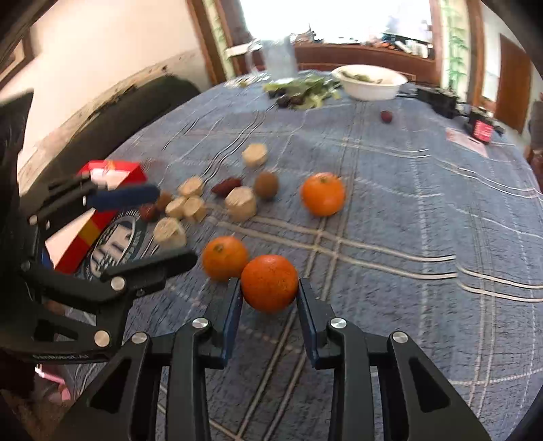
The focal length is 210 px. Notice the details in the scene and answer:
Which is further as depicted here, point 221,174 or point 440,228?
point 221,174

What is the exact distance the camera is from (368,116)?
10.58 inches

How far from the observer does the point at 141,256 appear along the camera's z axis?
0.178 meters

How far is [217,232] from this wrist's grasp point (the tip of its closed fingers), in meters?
0.075

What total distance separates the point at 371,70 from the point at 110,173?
58.2 cm

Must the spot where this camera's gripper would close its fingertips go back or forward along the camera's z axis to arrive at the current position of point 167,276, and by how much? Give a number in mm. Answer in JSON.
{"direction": "back", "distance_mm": 28}

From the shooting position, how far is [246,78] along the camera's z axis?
54.9cm

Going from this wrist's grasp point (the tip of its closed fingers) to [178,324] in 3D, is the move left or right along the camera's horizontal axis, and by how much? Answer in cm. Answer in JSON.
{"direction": "left", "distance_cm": 6.7}

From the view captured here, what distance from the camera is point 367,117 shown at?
0.880ft

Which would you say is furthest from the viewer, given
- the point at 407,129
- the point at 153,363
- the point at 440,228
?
the point at 407,129

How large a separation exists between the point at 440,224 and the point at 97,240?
39.0 centimetres

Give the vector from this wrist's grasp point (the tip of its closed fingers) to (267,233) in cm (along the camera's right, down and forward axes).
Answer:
(-0.2, -3.3, 3.7)

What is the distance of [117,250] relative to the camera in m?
0.192

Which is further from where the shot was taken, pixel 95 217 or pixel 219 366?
pixel 95 217

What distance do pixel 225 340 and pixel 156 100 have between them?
1.382 meters

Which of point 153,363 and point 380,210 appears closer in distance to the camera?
point 153,363

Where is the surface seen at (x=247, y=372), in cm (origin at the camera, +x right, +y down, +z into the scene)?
(-1.3, 8.6, 10.4)

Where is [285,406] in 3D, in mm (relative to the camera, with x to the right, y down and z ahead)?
(10, 101, 87)

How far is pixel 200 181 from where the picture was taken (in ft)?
0.704

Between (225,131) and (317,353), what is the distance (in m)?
0.329

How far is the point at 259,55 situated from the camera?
0.916 meters

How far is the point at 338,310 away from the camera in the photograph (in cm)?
11.8

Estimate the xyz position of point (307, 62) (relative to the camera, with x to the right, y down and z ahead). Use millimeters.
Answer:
(206, -891, 842)

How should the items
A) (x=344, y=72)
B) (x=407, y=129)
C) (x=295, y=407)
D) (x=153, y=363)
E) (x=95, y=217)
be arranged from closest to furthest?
(x=153, y=363) < (x=295, y=407) < (x=95, y=217) < (x=407, y=129) < (x=344, y=72)

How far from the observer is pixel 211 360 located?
0.065 meters

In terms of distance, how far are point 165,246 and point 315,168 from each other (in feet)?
0.533

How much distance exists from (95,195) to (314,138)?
244mm
